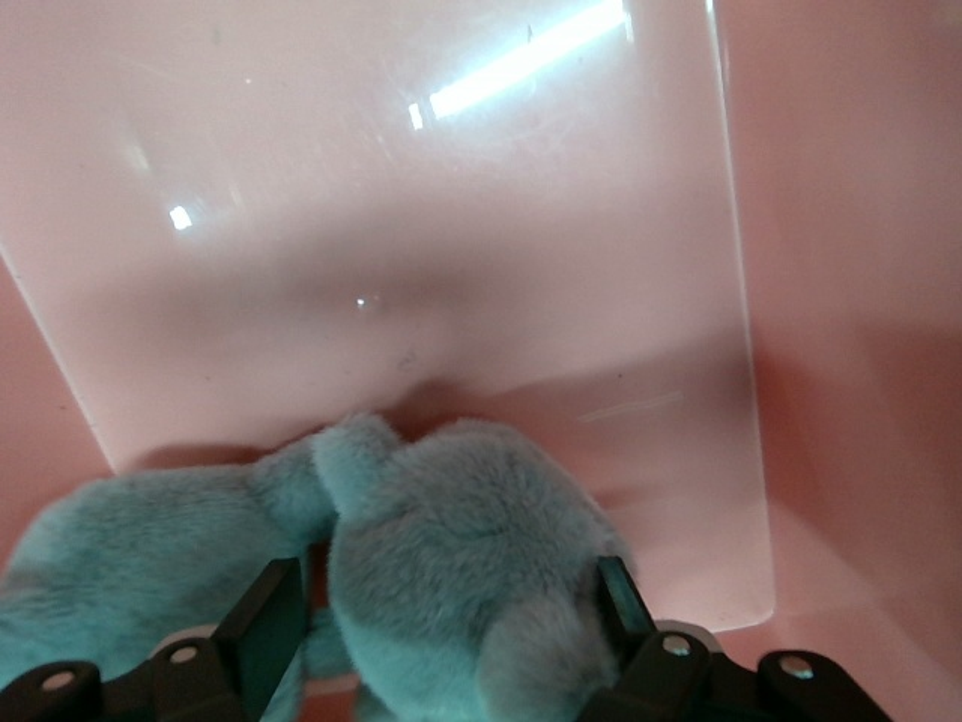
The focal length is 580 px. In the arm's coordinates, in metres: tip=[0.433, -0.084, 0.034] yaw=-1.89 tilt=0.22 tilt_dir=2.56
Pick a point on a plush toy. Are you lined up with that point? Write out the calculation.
Plush toy: at (469, 542)
Going straight down, the gripper lands at: (446, 575)
Offset right in the picture ~ 0.008 m
Offset up in the picture ~ 0.026 m
Picture right, in the arm's axes = (cos(yaw), sin(yaw)) = (cos(-1.89), sin(-1.89)) = (-0.314, -0.949)
Picture up, in the arm's axes = (-sin(yaw), cos(yaw)) = (0.949, -0.314)
Move = offset right * picture right + offset up * picture up = 0.008 * (-0.314, -0.949) + 0.026 * (0.949, -0.314) = (0.022, -0.016) m
Goal = tip + move = (0.433, -0.084) + (0.022, -0.016) = (0.455, -0.100) m
Length of the move = sqrt(0.022**2 + (-0.016)**2) = 0.027 m
Lined up (within 0.02 m)? 0.027 >= 0.02, so no
